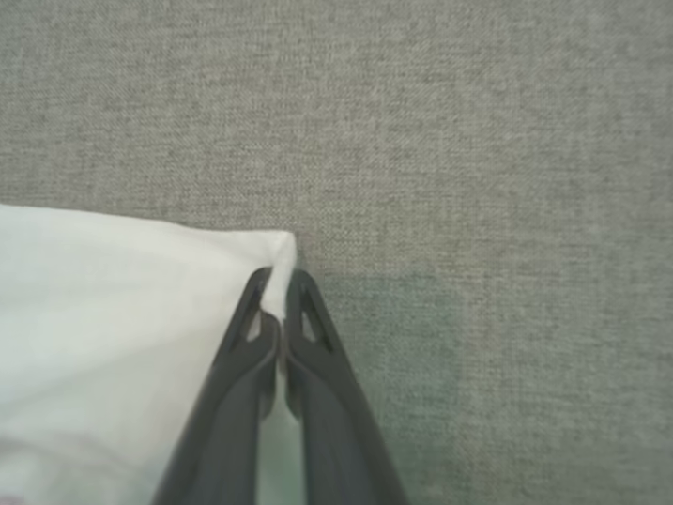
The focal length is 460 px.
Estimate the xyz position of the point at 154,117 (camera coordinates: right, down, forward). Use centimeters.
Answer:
(-5.1, -3.8, 12.2)

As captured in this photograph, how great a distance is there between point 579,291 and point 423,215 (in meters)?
0.04

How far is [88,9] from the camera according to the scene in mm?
128

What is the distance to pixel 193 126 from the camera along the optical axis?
12.1 centimetres

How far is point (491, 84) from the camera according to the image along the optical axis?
0.12m

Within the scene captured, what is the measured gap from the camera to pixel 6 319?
0.11 metres

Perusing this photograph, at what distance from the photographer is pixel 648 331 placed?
0.371 ft

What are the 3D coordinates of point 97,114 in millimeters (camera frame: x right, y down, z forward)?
(-69, -40, 123)

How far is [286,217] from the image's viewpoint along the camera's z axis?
11.8 centimetres

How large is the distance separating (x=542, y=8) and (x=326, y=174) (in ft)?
0.22

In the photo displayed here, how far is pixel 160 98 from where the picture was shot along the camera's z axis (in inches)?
4.84

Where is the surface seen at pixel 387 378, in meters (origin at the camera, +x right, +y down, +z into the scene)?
(0.012, 0.030, 0.113)

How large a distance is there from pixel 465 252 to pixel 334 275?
31 mm

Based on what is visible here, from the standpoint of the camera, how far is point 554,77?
0.12 metres

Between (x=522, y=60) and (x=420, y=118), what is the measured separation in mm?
28

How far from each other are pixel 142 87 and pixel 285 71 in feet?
0.14

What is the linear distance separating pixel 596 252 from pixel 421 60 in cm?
6.2

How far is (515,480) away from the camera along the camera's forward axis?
0.11 metres
